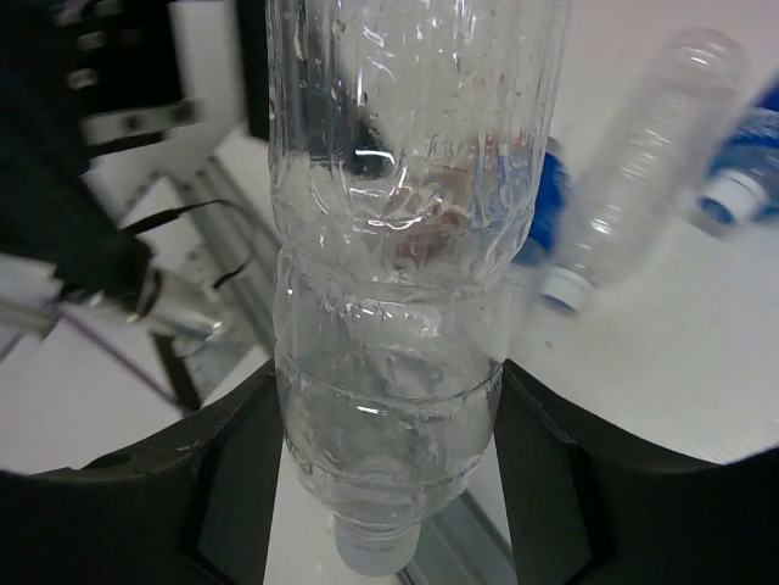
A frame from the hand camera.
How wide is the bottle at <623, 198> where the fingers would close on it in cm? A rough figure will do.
7 centimeters
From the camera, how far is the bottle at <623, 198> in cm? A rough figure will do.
37 centimeters
